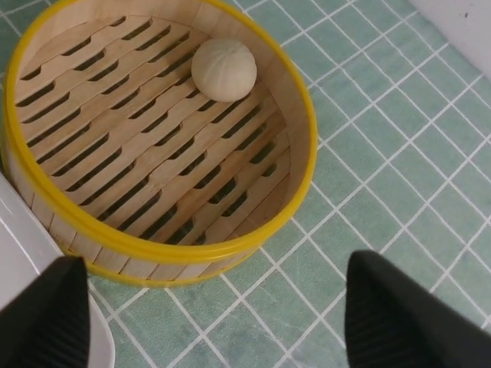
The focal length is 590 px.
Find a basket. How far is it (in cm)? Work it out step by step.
Pixel: (161, 174)
Endpoints: (52, 5), (255, 250)
Apparent size = √((255 − 52)² + (250 − 5)²) = 318 px
Physical size ≈ 22.2 cm
Distance = focal length × physical size / apparent size = 590 × 22.2 / 318 = 41.2 cm
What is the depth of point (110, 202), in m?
0.405
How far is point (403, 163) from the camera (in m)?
0.540
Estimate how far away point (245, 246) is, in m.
0.377
